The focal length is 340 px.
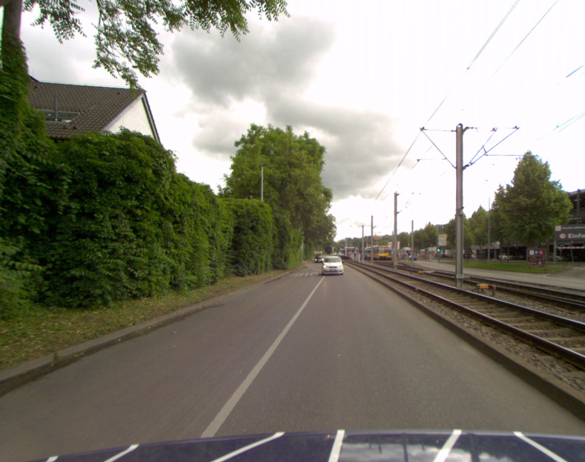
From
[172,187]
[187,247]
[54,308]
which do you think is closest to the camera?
[54,308]

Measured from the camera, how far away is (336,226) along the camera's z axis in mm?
79092

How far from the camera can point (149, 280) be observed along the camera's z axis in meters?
10.3

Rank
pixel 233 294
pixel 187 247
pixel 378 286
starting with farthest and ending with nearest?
pixel 378 286, pixel 233 294, pixel 187 247

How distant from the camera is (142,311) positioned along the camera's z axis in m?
9.35

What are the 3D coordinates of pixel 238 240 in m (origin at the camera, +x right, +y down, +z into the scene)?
(-2.92, 0.60, 20.49)

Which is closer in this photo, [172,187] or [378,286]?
[172,187]

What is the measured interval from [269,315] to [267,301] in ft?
11.2

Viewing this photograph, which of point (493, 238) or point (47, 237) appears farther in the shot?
point (493, 238)

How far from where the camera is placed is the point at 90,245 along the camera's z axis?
30.3ft

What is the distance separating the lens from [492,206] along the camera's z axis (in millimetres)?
45907

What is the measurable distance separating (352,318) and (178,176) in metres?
7.99

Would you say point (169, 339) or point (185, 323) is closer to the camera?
point (169, 339)

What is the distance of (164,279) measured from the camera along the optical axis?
1114cm

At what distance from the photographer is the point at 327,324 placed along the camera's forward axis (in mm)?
8123

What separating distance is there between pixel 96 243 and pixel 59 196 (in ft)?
4.90

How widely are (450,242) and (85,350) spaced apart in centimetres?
7866

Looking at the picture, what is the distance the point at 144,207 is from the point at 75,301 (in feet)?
8.99

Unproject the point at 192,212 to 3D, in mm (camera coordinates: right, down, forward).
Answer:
(-3265, -569, 12435)

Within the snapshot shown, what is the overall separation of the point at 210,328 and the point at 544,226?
123ft

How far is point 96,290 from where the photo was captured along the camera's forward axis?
28.8 feet

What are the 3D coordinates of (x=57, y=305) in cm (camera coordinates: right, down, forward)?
(-535, 178, 881)

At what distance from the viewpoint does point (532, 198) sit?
34.1m
